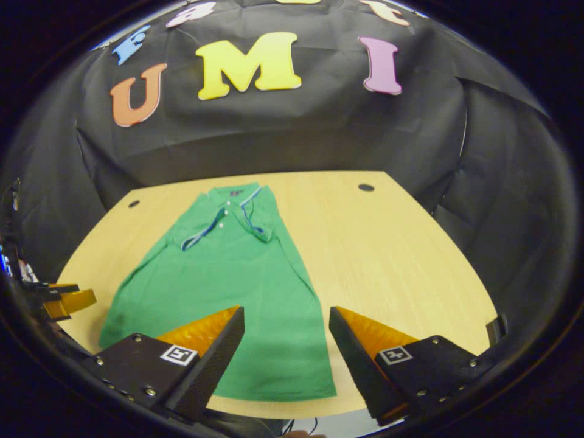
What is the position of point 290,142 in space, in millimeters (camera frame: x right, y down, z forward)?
(-4, -301, 627)

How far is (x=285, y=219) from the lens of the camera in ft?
1.55

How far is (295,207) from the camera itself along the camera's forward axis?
0.51m

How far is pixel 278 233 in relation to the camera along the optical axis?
42.1 cm

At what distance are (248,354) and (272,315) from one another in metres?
0.08

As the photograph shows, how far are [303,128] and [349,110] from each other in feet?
0.58

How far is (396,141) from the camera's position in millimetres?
616

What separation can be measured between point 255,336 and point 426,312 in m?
0.28

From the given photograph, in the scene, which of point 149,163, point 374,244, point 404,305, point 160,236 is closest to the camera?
point 404,305

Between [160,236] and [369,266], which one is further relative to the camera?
[160,236]

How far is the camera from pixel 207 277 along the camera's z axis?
326mm

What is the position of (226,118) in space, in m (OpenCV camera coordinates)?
(-0.218, -0.390, 0.555)

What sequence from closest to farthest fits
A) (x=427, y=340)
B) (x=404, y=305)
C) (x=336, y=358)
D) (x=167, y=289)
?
1. (x=427, y=340)
2. (x=336, y=358)
3. (x=404, y=305)
4. (x=167, y=289)

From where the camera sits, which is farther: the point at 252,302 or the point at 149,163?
the point at 149,163

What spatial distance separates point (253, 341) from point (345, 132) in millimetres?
707

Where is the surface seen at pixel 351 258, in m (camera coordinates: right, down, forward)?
(0.115, 0.085, 0.360)

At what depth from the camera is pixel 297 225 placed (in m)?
0.45

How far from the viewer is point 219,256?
37.0cm

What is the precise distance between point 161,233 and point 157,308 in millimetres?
250

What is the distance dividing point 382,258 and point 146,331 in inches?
18.55

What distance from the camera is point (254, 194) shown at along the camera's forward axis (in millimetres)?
573

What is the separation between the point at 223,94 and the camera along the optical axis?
50.3cm

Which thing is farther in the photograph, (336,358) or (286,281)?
(286,281)
